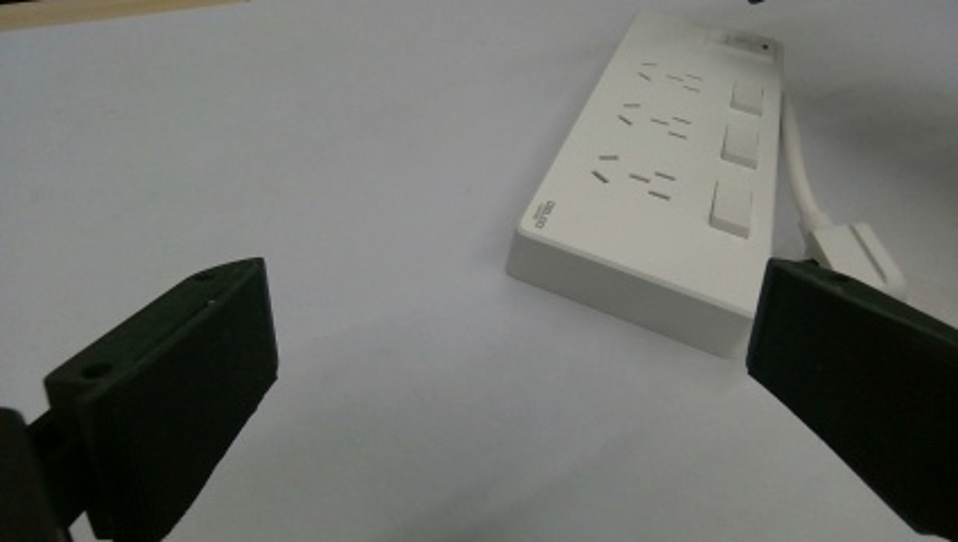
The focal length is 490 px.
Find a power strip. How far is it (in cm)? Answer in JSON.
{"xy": [642, 240], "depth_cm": 17.1}
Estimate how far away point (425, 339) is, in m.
0.168
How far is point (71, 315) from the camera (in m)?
0.164
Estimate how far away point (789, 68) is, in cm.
31.2
